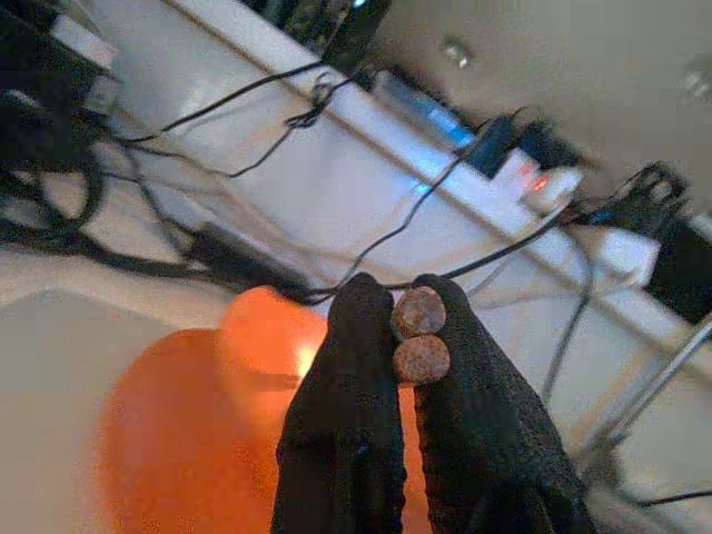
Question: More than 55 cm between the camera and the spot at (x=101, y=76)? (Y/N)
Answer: N

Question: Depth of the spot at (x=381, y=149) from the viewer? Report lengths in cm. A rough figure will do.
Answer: 50 cm

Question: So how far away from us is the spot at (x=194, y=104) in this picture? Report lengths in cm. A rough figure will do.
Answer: 47 cm

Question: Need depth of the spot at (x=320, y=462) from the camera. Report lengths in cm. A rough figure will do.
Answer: 6 cm

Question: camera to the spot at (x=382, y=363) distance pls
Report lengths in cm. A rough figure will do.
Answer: 7 cm

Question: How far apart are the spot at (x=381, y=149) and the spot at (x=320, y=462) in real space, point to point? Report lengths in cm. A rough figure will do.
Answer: 47 cm

